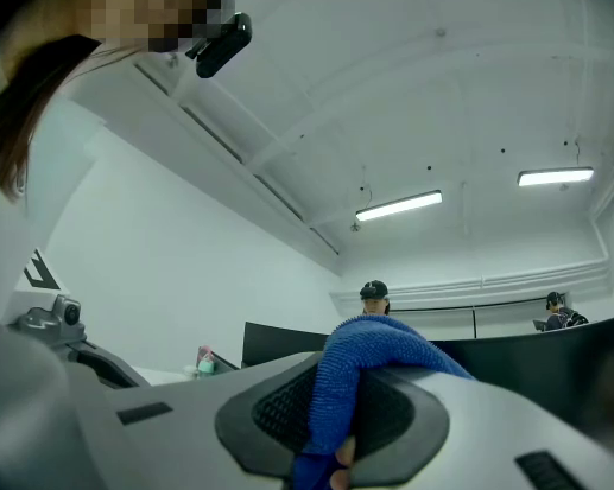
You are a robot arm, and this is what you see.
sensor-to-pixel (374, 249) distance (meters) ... 3.61
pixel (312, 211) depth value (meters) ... 3.54
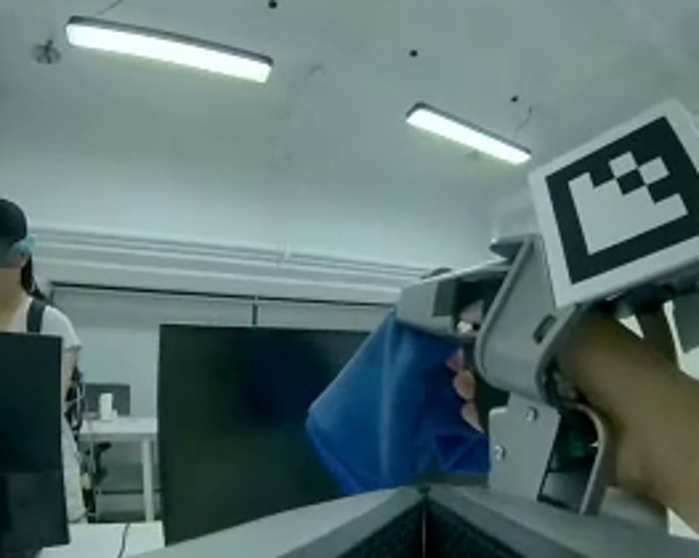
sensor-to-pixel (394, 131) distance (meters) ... 3.63
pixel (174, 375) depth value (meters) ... 0.40
